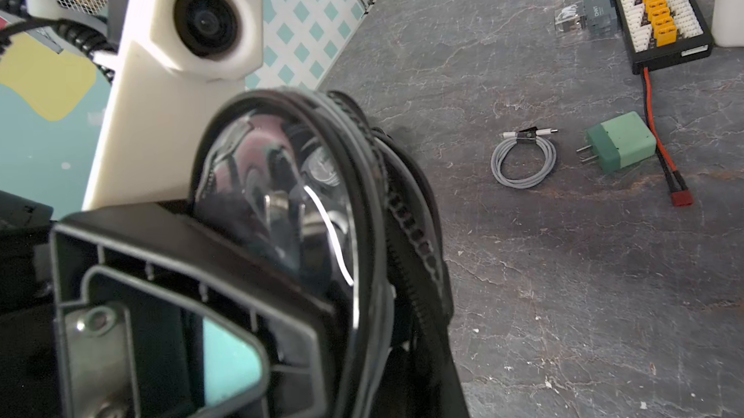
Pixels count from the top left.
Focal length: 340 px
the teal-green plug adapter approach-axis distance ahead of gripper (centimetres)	23.6
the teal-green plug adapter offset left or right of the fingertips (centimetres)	right by 19.3
